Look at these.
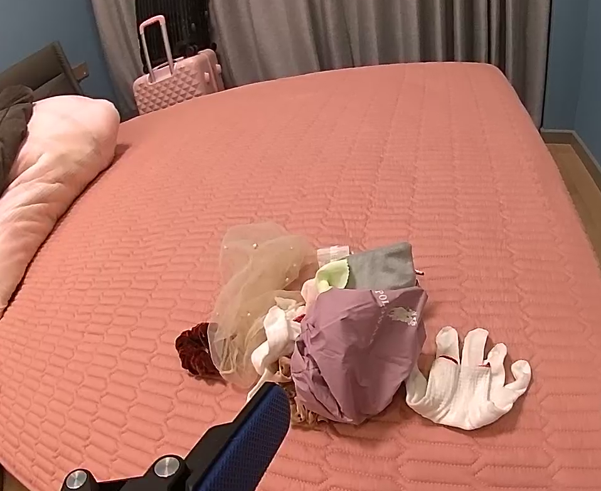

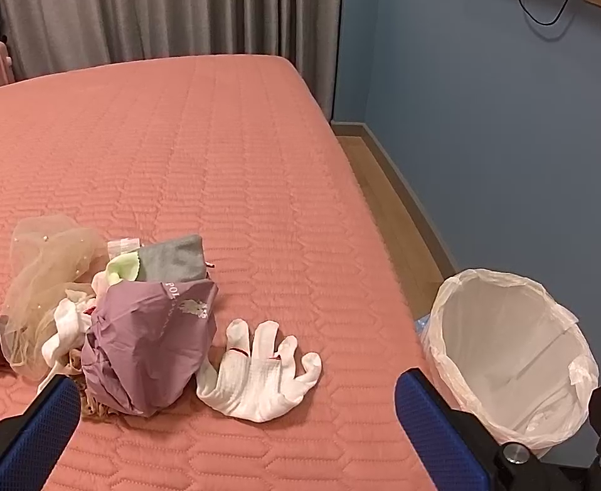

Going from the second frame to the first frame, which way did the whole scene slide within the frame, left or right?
Right
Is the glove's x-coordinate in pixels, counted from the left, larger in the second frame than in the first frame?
No
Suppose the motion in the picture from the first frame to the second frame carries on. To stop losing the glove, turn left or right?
Left
